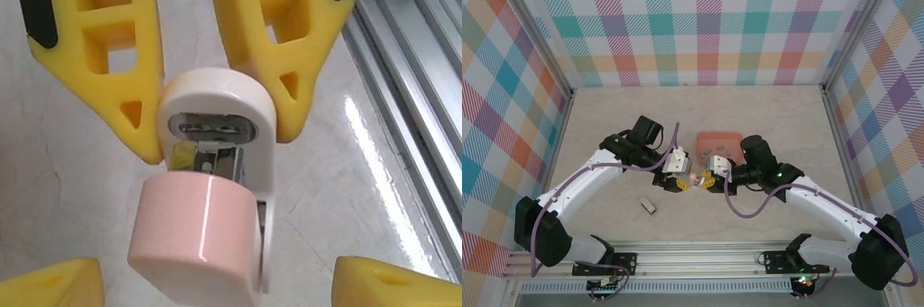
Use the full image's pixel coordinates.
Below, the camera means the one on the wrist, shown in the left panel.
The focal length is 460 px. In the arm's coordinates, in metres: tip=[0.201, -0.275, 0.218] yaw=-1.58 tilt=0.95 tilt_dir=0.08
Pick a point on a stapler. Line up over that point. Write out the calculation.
Stapler: pixel (198, 237)
Going straight down, the gripper lands at: (217, 282)
Error right in the image ≈ -0.002 m
Error up in the image ≈ 0.006 m
Image right, in the arm's axes = (cos(yaw), sin(yaw)) = (cos(-1.58), sin(-1.58)) = (-0.009, -1.000)
Image up, in the arm's axes = (-sin(yaw), cos(yaw)) = (1.000, -0.009)
Move = error right × image right + error up × image up = -0.002 × (-0.009, -1.000) + 0.006 × (1.000, -0.009) = (0.006, 0.002) m
Target = tip + move = (0.201, -0.275) + (0.006, 0.002) = (0.207, -0.273) m
Length of the move = √(0.006² + 0.002²) = 0.006 m
Lined up already (within 0.02 m)? 0.006 < 0.02, so yes
